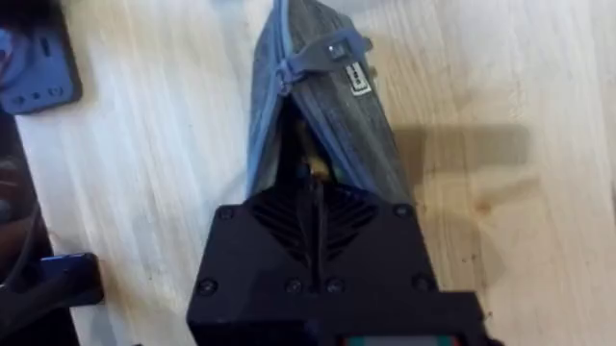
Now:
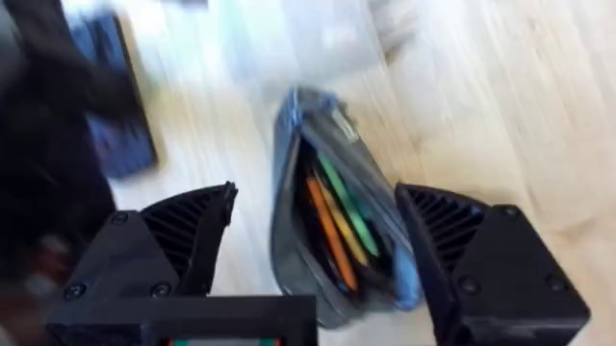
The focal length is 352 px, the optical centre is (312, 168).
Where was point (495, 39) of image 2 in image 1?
out of view
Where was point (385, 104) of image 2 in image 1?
[425, 43]
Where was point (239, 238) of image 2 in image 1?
[191, 215]
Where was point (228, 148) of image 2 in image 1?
[184, 84]
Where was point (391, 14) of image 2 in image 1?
out of view
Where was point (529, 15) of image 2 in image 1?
out of view
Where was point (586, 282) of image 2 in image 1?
out of view
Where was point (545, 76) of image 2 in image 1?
out of view
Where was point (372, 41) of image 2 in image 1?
out of view
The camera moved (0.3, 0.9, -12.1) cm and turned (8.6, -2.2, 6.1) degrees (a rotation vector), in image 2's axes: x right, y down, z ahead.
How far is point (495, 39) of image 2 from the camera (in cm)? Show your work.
Same point in image 1: out of view, so can't triangulate
Depth ≈ 36.5 cm
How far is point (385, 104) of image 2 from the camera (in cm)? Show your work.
Same point in image 1: (425, 43)
Lens distortion: small
Corrected for the turn = (425, 43) rotated by (-8.6, 2.2, -6.1) degrees = (424, 87)
Shift in x = 424 − 385 = 39 px
Pixels from centre = 424 − 312 = 112 px
Depth = (focal length × move right − pixels from centre × move ahead) ÷ shift = (352 × 0.3 − 112 × (-12.1)) ÷ 39 = (105.6 − (-1355.2)) ÷ 39 = 1460.8 ÷ 39 = 37.5 cm
